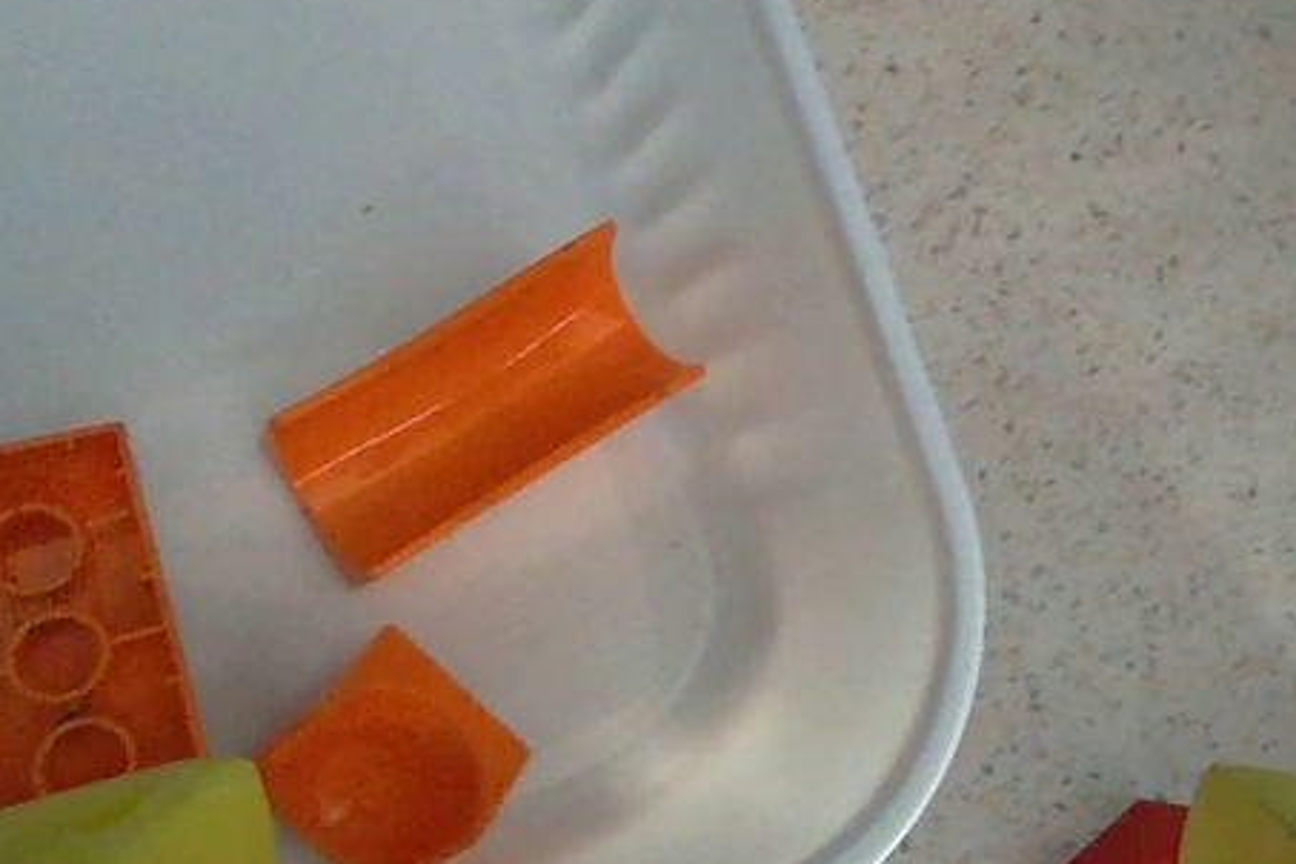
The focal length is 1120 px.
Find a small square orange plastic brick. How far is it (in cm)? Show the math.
Pixel: (396, 773)
Edges: (322, 702), (470, 845)
Apparent size = √((470 - 322)² + (845 - 702)²) = 206 px
True size ≈ 3.4 cm
Distance = focal length · true size / apparent size = 1120 · 3.4 / 206 = 18.5 cm
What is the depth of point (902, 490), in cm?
18.4
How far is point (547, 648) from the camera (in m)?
0.211
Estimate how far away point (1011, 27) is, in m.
0.299
